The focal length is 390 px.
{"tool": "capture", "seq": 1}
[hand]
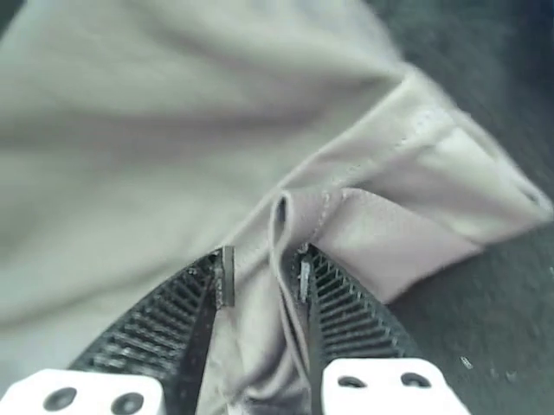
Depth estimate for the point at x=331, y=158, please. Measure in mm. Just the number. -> 134
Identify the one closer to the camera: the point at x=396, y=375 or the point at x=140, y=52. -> point at x=396, y=375
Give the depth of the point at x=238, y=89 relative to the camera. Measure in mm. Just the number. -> 138
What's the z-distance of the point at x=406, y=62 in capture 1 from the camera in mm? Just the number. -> 127
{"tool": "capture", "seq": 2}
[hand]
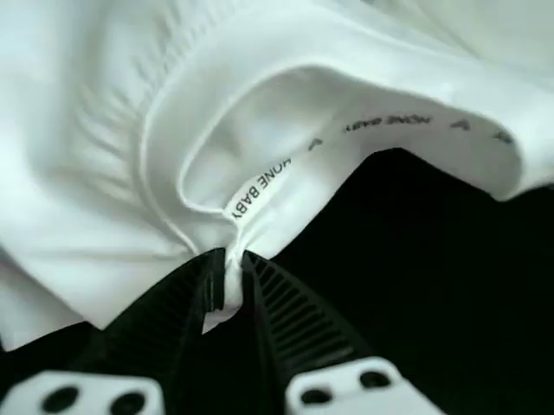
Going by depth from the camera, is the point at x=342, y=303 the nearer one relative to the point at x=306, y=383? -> No
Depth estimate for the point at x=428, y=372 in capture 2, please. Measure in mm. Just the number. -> 160
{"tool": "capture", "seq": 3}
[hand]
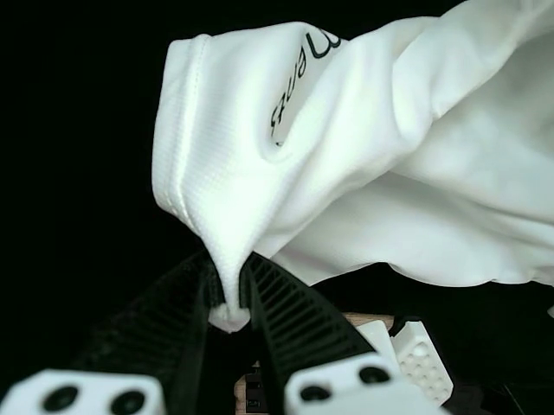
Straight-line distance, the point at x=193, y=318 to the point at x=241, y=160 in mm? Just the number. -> 50
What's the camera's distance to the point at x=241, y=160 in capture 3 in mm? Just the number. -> 123
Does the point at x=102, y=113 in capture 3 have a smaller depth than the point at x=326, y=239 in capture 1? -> No
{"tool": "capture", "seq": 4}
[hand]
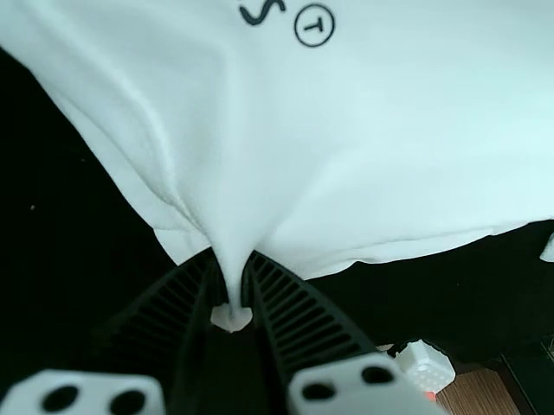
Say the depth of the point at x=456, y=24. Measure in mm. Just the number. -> 158
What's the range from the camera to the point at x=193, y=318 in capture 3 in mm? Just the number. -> 98
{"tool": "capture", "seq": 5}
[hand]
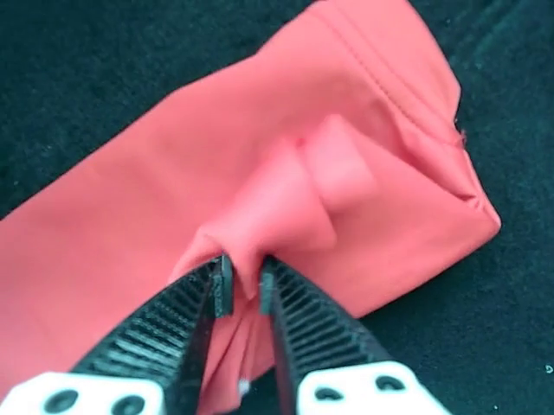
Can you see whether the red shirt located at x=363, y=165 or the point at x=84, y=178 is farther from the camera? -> point at x=84, y=178
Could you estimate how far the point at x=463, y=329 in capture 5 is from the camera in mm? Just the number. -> 155
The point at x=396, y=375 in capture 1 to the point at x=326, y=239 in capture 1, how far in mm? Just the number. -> 63
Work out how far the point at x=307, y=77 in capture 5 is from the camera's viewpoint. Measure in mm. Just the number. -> 146
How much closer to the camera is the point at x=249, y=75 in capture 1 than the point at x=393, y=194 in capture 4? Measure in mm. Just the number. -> 50
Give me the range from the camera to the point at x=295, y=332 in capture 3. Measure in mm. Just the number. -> 92
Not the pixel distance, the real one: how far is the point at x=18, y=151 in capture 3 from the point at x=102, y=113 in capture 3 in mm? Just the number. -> 61
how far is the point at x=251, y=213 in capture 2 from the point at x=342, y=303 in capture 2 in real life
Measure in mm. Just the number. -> 54
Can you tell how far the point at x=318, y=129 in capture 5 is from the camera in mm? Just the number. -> 147
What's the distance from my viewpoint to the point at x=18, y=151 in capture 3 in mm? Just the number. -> 233
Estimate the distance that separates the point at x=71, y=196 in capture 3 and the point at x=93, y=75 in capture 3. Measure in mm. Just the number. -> 74
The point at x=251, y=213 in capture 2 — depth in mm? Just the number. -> 152
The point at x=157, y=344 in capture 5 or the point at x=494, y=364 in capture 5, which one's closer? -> point at x=157, y=344 in capture 5
